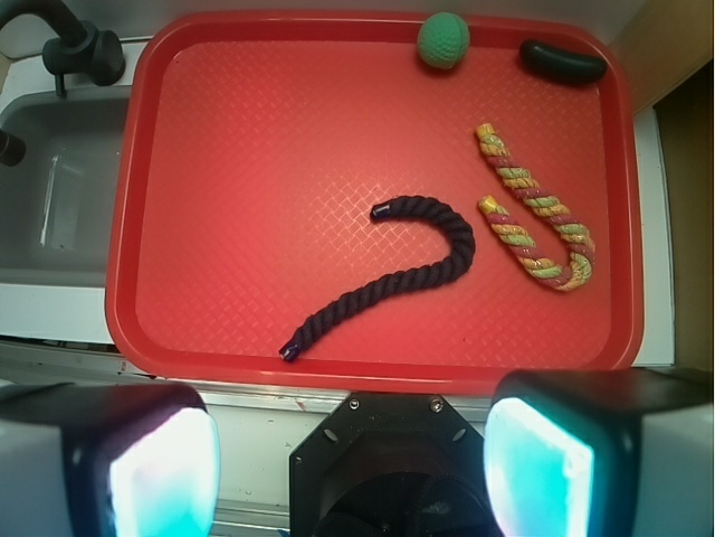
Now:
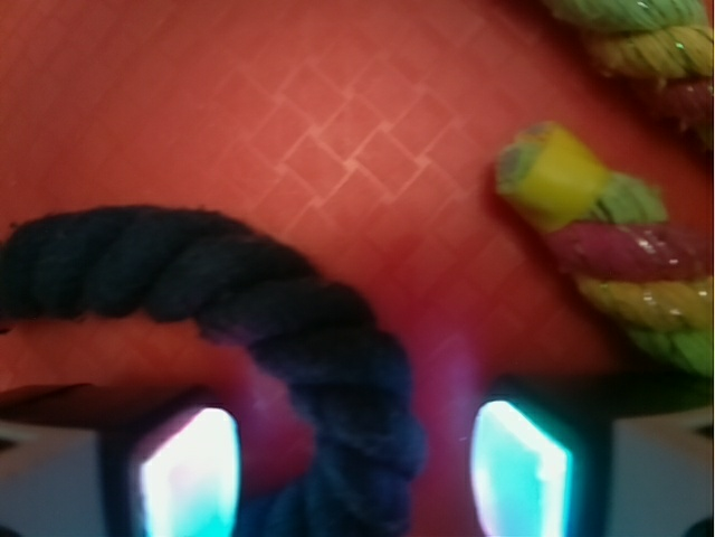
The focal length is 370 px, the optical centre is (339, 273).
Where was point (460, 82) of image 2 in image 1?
[472, 187]
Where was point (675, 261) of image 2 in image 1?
[509, 220]
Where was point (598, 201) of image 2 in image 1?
[496, 210]
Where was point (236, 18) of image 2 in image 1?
[427, 167]
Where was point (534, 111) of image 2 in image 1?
[487, 194]
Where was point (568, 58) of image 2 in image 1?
[495, 184]
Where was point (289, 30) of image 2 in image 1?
[438, 172]
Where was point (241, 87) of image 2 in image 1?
[427, 182]
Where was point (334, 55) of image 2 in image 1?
[447, 178]
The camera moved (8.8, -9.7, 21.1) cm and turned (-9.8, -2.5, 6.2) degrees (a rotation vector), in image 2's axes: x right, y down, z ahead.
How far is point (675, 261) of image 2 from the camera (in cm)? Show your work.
In image 1: (509, 220)
Lens distortion: too large to triangulate
Depth by eye ≈ 4.4 cm
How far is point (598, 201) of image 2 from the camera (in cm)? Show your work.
In image 1: (496, 210)
Lens distortion: too large to triangulate
Depth by eye ≈ 4.6 cm
